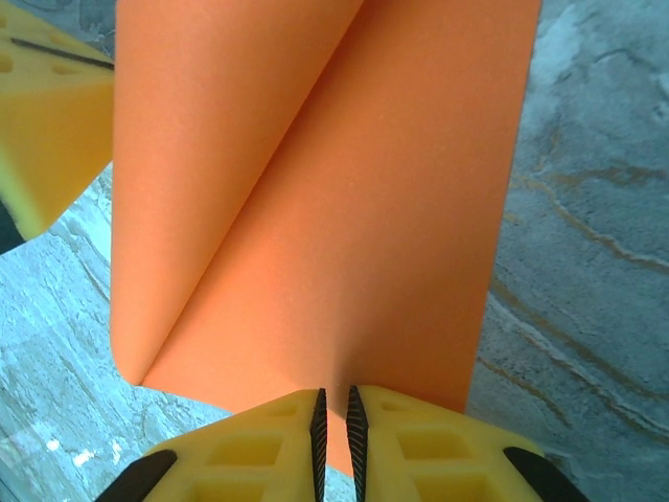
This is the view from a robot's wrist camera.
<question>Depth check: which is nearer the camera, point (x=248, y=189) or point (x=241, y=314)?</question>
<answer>Point (x=248, y=189)</answer>
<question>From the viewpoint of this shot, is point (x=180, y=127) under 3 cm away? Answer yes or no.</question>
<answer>No</answer>
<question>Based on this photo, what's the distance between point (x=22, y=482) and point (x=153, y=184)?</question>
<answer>About 28.9 cm</answer>
